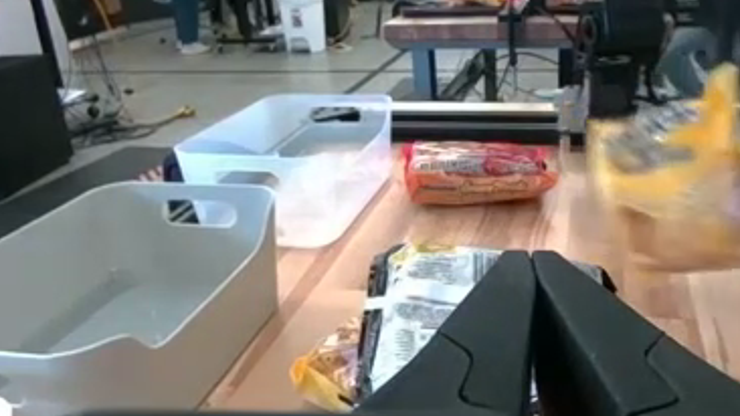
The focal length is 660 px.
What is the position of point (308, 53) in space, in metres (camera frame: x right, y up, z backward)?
(-0.494, 1.289, -5.530)

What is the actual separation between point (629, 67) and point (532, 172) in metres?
0.204

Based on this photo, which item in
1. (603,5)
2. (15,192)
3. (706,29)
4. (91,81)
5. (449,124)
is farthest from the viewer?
(91,81)

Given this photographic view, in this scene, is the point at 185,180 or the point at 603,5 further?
the point at 603,5

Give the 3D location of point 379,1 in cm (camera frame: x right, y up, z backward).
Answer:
(9.0, 184.5, -579.7)

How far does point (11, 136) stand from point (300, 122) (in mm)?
3037

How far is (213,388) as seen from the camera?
39.9 centimetres

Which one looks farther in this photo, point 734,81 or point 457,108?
point 457,108

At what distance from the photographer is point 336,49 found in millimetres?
5557

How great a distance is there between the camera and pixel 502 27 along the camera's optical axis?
5.660ft

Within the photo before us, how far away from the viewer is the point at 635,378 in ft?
0.204

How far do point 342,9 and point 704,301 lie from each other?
18.458 feet

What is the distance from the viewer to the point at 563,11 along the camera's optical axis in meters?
1.740

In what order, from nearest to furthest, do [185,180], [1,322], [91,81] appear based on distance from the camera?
[1,322]
[185,180]
[91,81]

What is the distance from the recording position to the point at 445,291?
0.336 m

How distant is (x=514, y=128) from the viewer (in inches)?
29.50

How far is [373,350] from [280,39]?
581.5 cm

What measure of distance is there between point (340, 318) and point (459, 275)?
131mm

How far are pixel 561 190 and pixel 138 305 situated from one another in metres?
0.369

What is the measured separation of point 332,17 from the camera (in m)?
5.686

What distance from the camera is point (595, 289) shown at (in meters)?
0.085

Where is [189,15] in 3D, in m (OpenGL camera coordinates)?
(-1.502, 1.639, -5.751)
